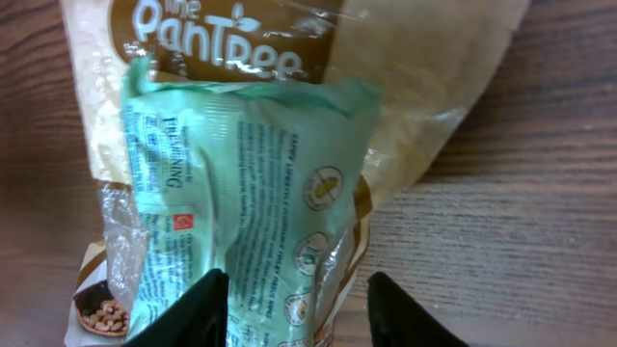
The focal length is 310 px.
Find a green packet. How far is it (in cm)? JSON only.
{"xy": [247, 149], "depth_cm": 8.2}
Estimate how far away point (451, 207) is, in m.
0.113
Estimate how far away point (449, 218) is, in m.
0.115
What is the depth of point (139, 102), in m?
0.085
